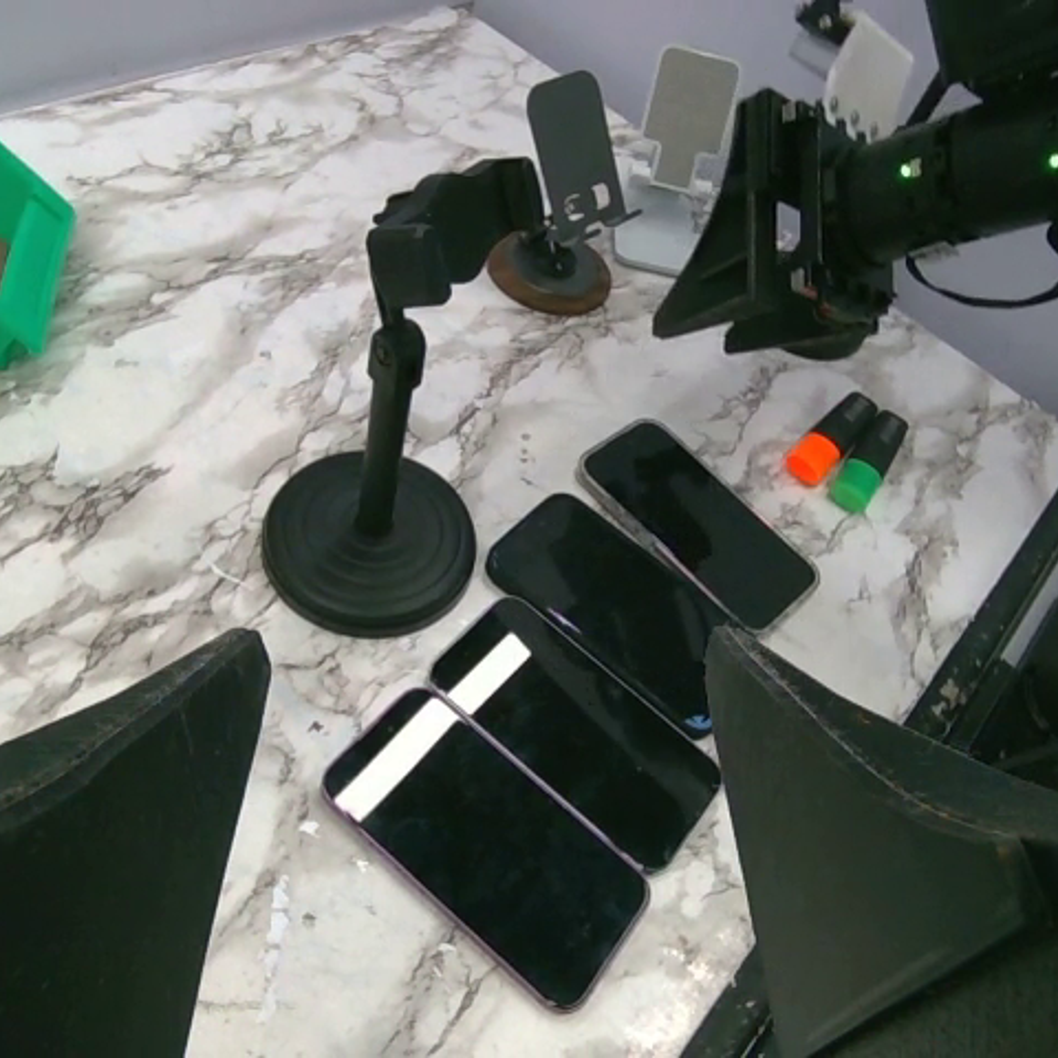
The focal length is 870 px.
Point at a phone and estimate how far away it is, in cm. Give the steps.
Position in the image: (521, 871)
Edges: (365, 734), (611, 955)
Size in pixels = √((611 − 365)² + (955 − 734)²) = 331 px
Actual size ≈ 14.4 cm
Depth = focal length × actual size ÷ size in pixels = 870 × 14.4 ÷ 331 = 37.8 cm
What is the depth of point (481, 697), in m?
0.42
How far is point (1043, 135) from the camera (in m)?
0.33
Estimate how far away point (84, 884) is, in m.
0.09
